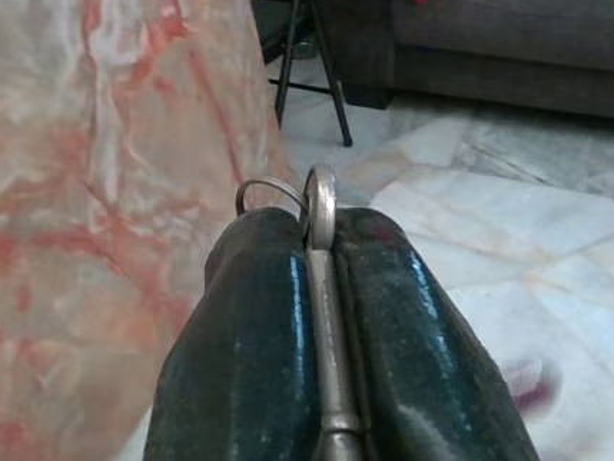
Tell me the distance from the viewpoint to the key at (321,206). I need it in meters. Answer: 0.086 metres
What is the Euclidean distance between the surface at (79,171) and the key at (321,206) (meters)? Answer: 0.532 metres
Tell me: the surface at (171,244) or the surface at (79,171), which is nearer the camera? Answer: The surface at (79,171)
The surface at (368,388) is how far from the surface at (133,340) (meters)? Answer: 0.670 metres
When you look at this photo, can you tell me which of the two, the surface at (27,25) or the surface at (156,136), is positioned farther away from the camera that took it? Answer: The surface at (156,136)
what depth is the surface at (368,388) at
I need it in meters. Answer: 0.062 metres
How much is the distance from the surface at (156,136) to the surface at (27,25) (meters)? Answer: 0.211 metres
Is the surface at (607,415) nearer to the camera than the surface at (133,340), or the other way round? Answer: The surface at (133,340)
